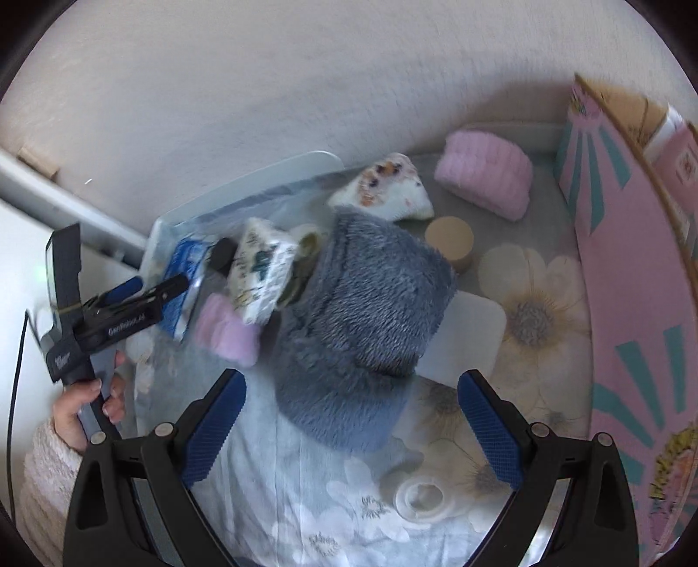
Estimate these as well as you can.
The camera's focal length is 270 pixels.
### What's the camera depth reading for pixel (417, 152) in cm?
20 centimeters

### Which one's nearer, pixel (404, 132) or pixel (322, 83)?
pixel (322, 83)

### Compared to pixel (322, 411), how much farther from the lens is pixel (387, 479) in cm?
4 centimeters

